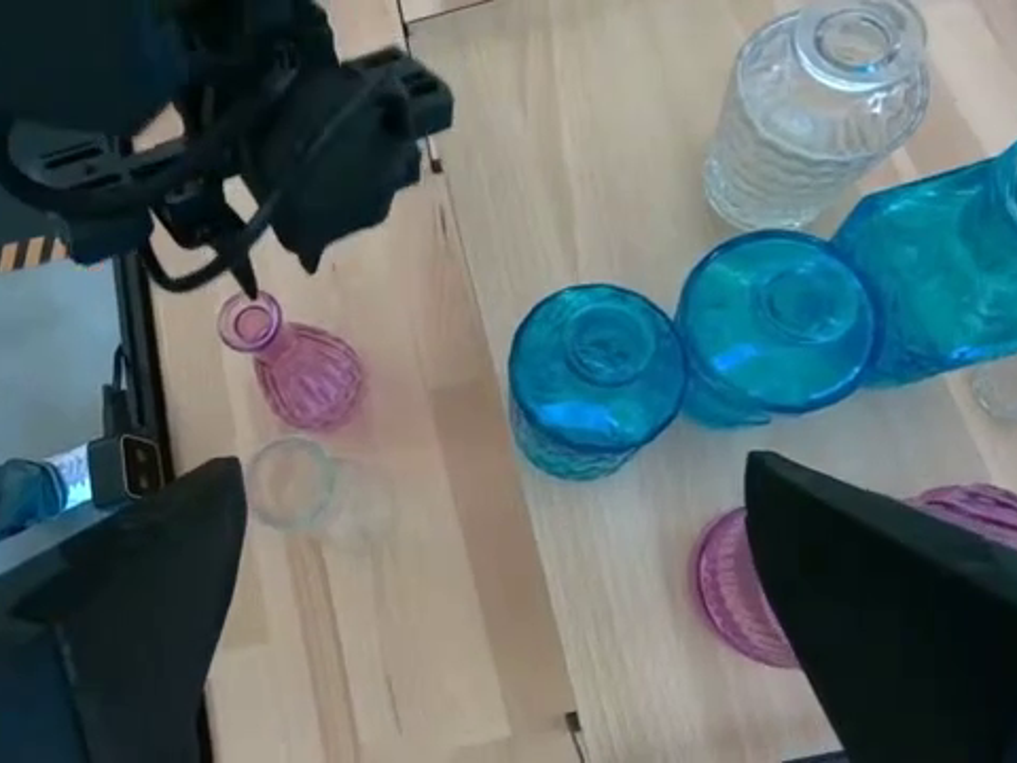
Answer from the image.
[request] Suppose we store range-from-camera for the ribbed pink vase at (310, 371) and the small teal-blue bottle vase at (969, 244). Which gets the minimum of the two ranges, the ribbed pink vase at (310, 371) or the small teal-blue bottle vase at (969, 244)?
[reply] the small teal-blue bottle vase
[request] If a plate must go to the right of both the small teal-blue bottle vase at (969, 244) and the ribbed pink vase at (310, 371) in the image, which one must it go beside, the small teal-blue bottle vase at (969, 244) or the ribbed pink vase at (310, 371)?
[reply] the small teal-blue bottle vase
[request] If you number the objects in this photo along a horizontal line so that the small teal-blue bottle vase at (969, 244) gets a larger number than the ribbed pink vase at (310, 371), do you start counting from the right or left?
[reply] left
